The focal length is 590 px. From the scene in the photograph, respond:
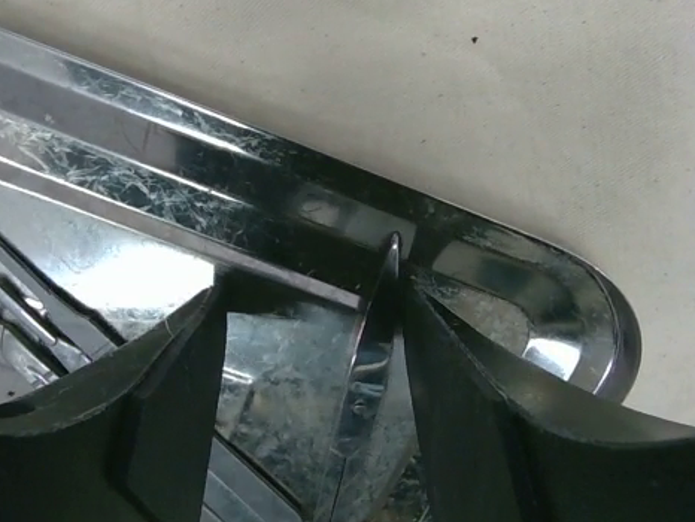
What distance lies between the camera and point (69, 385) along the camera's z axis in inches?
3.33

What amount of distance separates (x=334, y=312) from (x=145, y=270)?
5.1cm

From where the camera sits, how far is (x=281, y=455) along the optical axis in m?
0.17

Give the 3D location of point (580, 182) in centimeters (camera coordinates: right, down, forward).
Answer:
(5.5, -1.9, 14.0)

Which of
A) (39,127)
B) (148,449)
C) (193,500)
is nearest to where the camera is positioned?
(148,449)

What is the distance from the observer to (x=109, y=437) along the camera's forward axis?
66 millimetres

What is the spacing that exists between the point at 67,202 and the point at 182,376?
2.73 inches

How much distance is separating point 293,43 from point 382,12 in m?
0.02

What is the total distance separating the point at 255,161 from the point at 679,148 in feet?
0.32

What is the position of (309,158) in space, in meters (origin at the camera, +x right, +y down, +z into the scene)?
(-0.009, -0.024, 0.137)

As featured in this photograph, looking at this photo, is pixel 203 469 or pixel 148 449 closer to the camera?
pixel 148 449

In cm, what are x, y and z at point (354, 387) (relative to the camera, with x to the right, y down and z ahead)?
(0.2, 3.5, 16.5)

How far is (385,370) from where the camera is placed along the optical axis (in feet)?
0.53

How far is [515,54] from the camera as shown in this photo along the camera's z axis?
12.9cm

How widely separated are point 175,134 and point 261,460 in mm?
99

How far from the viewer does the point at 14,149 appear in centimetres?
13.8

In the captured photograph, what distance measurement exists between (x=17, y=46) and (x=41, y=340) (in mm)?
79

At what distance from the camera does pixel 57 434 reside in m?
0.06

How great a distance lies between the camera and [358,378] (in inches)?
6.43

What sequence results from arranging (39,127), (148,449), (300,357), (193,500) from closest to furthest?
(148,449) → (193,500) → (39,127) → (300,357)

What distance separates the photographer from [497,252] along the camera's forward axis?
5.77 inches

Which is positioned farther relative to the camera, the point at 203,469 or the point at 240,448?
the point at 240,448
